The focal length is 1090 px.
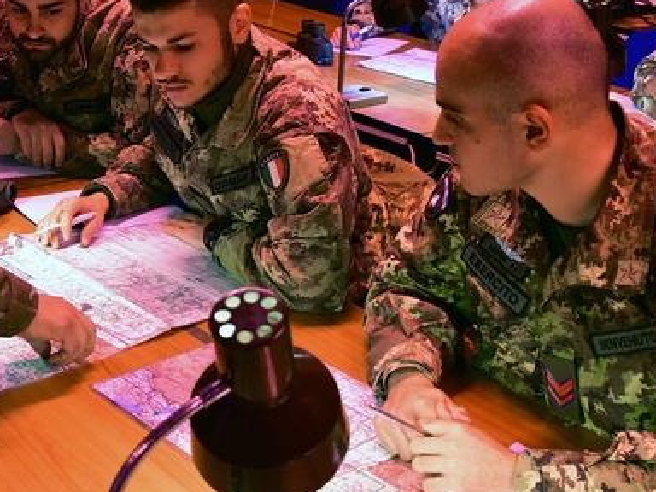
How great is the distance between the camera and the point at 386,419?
1.48 meters

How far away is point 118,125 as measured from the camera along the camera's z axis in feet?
8.61

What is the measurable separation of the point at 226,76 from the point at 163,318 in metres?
0.48

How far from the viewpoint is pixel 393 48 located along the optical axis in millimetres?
3870

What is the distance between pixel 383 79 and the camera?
351 centimetres

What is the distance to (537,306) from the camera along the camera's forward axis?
1570 mm

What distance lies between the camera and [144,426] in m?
1.50

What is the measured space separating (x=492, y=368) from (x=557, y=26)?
21.3 inches

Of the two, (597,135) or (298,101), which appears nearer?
(597,135)

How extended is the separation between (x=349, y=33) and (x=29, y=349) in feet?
8.27

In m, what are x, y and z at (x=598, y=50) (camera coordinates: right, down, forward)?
(0.33, -0.25, 1.43)

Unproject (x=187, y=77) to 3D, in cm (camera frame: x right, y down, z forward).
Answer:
(-25, -30, 193)

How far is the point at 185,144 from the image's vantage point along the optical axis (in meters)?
2.10

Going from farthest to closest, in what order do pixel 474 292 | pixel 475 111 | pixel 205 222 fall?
pixel 205 222 → pixel 474 292 → pixel 475 111

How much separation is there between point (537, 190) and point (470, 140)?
12 cm

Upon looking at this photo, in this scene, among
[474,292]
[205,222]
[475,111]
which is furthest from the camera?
[205,222]

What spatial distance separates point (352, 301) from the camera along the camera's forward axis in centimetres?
195

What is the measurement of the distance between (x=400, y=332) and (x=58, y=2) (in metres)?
1.32

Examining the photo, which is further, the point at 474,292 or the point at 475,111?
the point at 474,292

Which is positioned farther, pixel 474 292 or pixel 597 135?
pixel 474 292

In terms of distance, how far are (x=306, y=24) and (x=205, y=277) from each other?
1.68m

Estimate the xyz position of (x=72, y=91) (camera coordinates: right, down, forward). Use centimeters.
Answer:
(-65, -39, 271)

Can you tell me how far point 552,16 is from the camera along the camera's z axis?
1.40 metres
